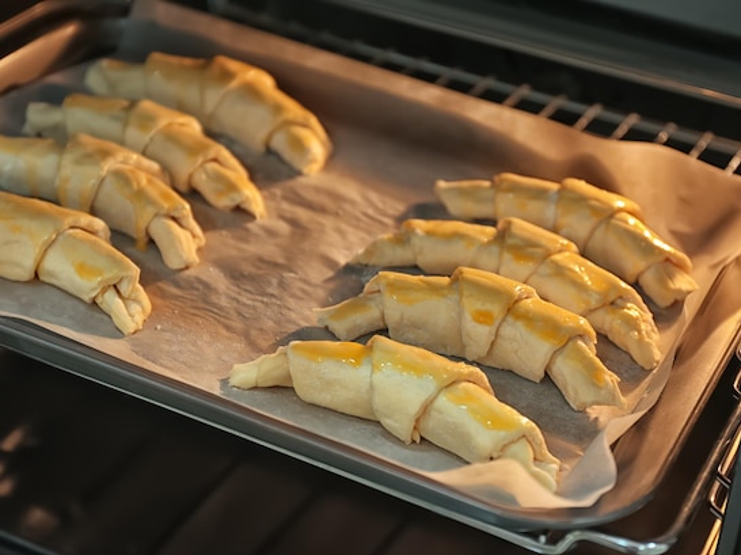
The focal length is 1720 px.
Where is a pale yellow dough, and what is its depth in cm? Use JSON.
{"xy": [406, 398], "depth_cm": 68.5}
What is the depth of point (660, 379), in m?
0.720
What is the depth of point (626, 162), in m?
0.840
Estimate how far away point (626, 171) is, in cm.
83.7
